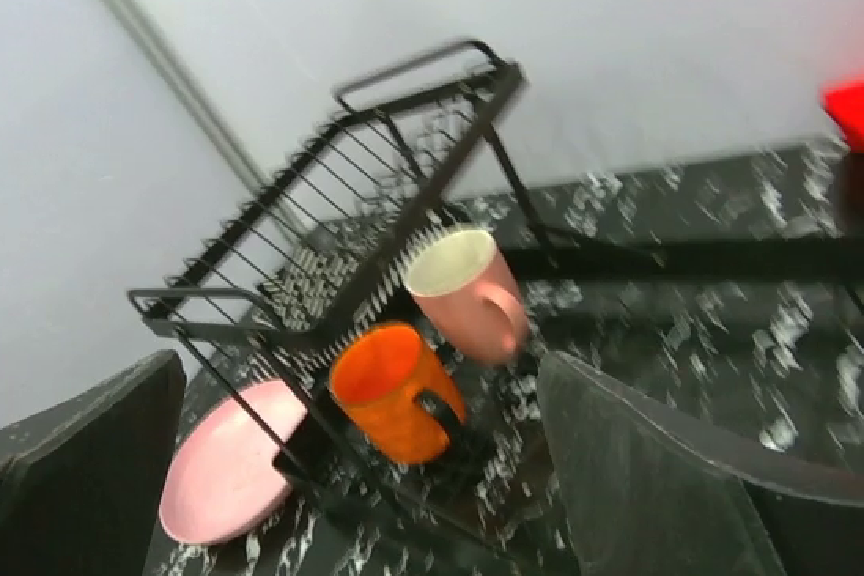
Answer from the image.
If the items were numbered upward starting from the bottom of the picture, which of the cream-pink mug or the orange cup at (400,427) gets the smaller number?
the orange cup
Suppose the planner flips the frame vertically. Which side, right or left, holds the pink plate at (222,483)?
left
